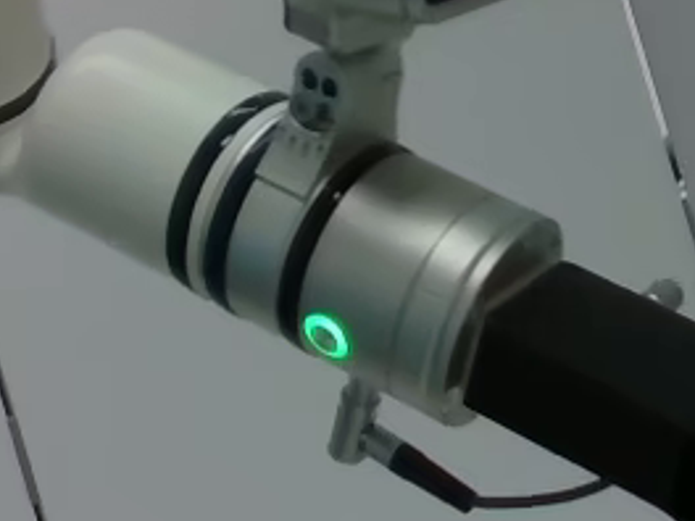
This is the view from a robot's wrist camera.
### Work out how far pixel x=172, y=306 is from the camera's viewpoint.
(1) 52.3 in
(2) 33.0 in
(3) 83.0 in
(4) 131.7 in
2

### Tell me the distance between the camera and pixel x=180, y=296.
(1) 65.9 in
(2) 33.0 in
(3) 16.5 in
2

### Find the distance between pixel x=240, y=464 and pixel x=167, y=293.
(1) 3.8 in
(2) 6.8 in
(3) 11.9 in
(4) 21.0 in
1

### How far is pixel x=288, y=40 located from pixel x=180, y=296?
(1) 3.0 in
(2) 5.9 in
2

